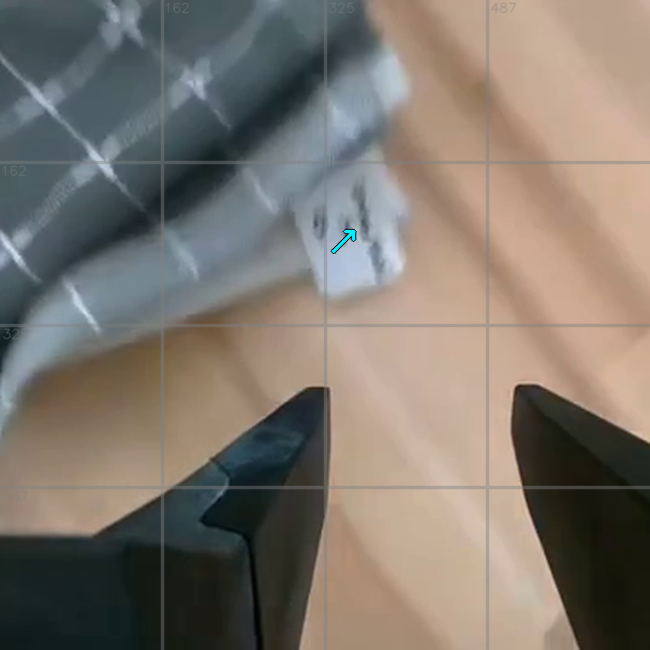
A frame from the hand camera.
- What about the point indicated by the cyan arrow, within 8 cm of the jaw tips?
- no
